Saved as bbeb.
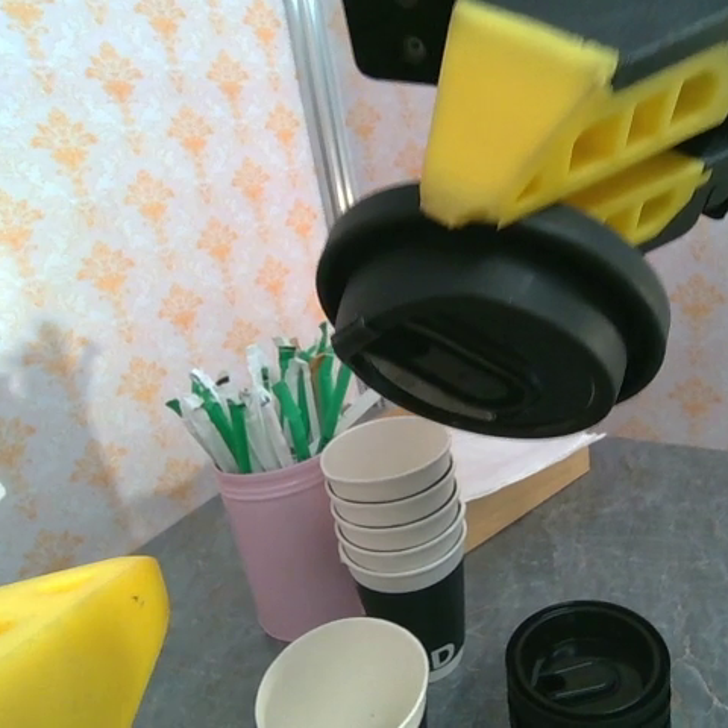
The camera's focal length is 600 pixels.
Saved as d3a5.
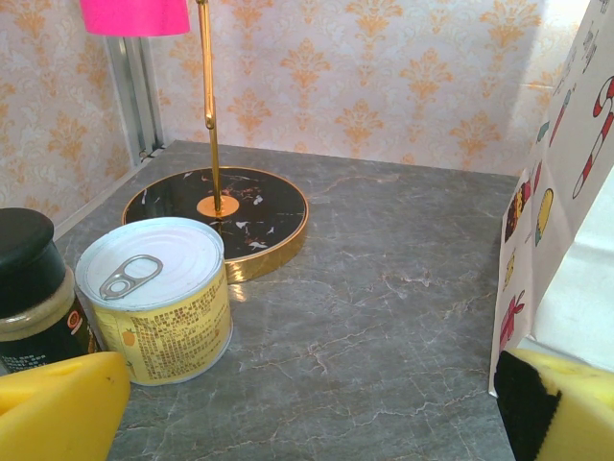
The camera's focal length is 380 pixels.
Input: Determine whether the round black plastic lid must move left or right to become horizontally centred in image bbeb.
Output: left
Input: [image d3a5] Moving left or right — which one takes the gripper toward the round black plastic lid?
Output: left
